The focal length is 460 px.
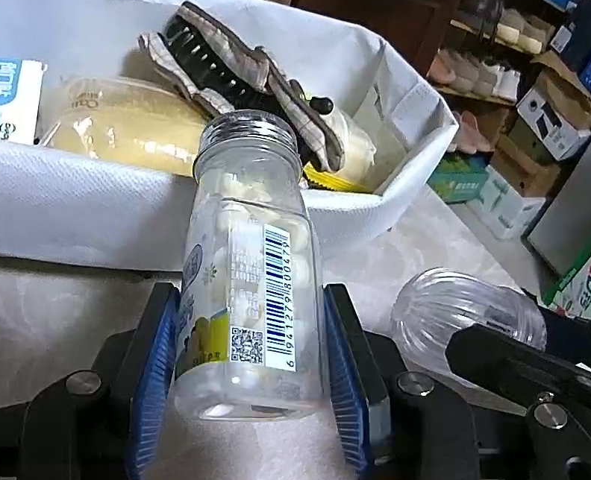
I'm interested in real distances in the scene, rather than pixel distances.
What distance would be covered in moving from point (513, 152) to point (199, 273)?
1.550 metres

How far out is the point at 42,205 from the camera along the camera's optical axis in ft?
0.440

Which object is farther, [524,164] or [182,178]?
[524,164]

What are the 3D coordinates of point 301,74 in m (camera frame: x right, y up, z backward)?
(0.005, 0.114, -0.305)

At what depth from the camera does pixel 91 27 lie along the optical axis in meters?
0.219

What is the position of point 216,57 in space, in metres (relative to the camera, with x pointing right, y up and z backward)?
(-0.039, 0.092, -0.217)

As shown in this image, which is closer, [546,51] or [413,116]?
[413,116]

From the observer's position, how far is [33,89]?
0.598 feet

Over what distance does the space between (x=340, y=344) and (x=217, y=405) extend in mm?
28

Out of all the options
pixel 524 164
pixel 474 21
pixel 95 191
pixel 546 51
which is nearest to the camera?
pixel 95 191

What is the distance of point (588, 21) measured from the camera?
42.34 inches

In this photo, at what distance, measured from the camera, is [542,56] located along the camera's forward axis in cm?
117.7

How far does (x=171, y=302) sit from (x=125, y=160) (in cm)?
10.0

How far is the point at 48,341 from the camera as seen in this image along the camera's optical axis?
169mm

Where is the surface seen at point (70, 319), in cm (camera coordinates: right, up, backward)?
(-9.6, -3.7, -18.1)

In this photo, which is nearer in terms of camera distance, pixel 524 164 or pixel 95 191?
pixel 95 191

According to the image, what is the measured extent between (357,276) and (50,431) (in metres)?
0.220

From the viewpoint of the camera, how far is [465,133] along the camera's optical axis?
1.383m

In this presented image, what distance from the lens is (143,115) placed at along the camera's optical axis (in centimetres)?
18.9

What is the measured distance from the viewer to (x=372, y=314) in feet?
0.825

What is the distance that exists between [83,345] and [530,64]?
1.489 m

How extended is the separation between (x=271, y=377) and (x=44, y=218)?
0.337ft

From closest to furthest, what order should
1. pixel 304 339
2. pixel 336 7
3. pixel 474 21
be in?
pixel 304 339 → pixel 336 7 → pixel 474 21
